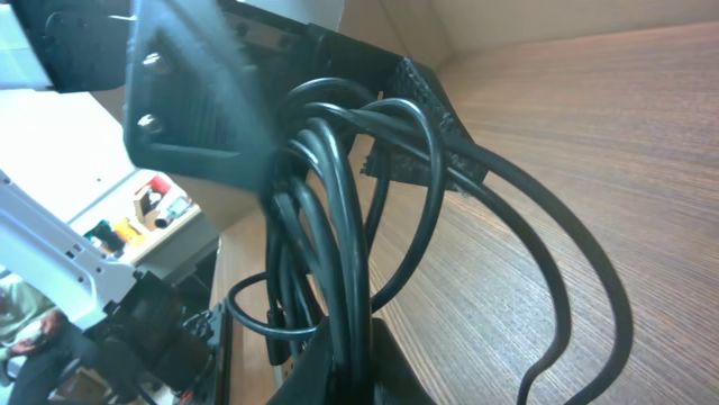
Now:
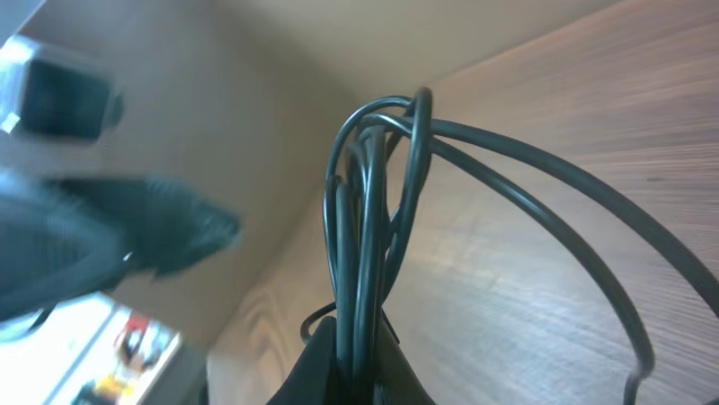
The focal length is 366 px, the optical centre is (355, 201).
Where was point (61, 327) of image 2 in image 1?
[94, 162]
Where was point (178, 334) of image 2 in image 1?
[196, 205]
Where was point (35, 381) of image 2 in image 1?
[64, 200]
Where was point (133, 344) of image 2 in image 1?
[152, 200]
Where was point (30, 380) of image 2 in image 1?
[60, 198]
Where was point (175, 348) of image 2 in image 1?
[193, 214]
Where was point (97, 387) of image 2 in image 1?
[113, 225]
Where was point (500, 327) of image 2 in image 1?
[541, 312]
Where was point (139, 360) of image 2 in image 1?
[155, 216]
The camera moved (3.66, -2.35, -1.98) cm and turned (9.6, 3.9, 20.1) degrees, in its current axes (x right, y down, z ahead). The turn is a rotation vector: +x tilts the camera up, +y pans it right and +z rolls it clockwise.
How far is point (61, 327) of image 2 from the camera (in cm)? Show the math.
In image 1: (94, 162)
Lens distortion: small
Without the rotation = (94, 162) rotated by (-9.6, -3.9, -20.1) degrees = (63, 325)
Disparity in x = 63 - 61 = 2 px, too small to triangulate
Depth by eye ≈ 197.4 cm
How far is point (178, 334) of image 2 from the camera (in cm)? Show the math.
In image 1: (196, 205)
Lens distortion: small
Without the rotation = (196, 205) rotated by (-9.6, -3.9, -20.1) degrees = (184, 330)
Disparity in x = 184 - 178 = 6 px, too small to triangulate
Depth by eye ≈ 88.4 cm
